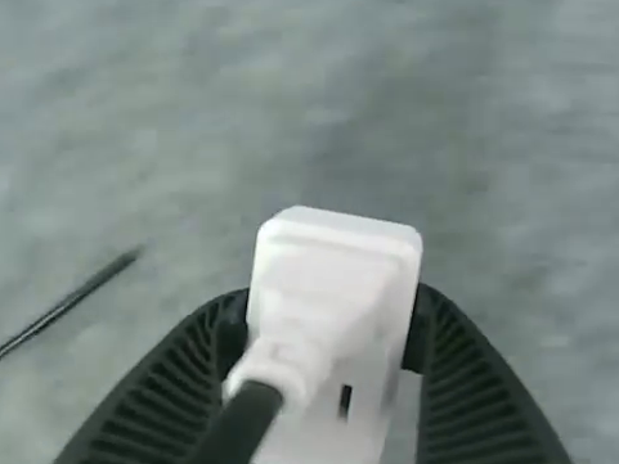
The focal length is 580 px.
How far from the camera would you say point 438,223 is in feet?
0.64

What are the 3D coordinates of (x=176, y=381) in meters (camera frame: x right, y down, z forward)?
(-0.022, 0.025, 0.101)

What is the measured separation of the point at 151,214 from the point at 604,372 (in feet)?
0.52

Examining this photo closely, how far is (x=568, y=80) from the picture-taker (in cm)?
19.5

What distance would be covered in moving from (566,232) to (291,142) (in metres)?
0.10

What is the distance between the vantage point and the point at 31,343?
207mm

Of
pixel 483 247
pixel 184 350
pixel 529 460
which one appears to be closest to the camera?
pixel 529 460

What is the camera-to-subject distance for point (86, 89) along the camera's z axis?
21.3cm

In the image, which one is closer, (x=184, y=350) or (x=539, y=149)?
(x=184, y=350)

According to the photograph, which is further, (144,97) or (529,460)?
(144,97)

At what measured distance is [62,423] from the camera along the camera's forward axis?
20.3 centimetres

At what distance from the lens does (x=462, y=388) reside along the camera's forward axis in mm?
98

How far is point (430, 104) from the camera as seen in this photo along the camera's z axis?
19.9cm

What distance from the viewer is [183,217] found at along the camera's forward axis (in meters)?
0.20

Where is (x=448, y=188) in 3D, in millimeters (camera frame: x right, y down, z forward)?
(47, -15, 196)

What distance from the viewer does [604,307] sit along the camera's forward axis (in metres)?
0.19

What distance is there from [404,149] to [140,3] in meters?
0.11

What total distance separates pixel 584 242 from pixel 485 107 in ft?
0.18

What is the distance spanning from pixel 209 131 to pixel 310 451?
0.398 ft

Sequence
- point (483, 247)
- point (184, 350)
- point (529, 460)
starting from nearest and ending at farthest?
point (529, 460) → point (184, 350) → point (483, 247)

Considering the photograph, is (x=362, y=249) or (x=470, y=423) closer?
(x=470, y=423)

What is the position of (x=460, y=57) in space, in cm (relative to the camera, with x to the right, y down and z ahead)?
(5.3, -6.1, 20.0)

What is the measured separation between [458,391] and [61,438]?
0.16m
